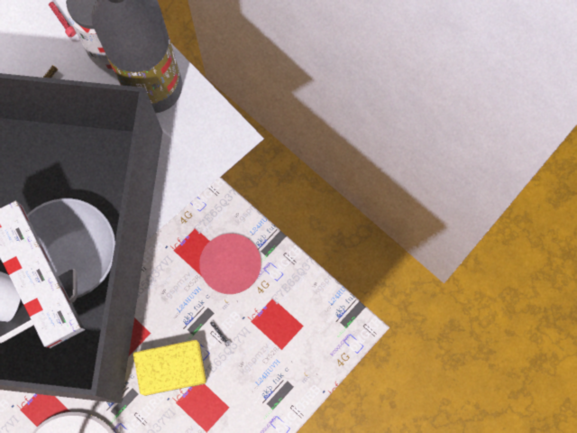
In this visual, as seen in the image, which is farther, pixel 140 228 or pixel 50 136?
pixel 50 136

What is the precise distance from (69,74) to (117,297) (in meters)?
0.403

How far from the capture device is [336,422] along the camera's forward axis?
2.164 metres

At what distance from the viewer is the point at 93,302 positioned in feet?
4.370

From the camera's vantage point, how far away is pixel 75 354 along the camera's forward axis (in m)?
1.314

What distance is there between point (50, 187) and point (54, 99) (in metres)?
0.143

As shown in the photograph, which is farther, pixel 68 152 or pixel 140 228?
pixel 68 152

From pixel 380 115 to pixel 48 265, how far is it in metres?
0.706

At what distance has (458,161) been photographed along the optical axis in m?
1.564

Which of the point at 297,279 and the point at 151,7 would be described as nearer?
the point at 151,7

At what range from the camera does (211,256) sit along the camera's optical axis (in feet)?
4.419

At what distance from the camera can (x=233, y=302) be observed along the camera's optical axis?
1.334 meters

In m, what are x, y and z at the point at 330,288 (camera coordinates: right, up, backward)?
(0.060, -0.102, -1.338)

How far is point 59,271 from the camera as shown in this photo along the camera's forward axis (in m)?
1.340

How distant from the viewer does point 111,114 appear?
133.0cm

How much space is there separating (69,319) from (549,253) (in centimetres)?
140.0

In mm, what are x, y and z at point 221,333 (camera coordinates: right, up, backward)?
(-94, -164, -1317)
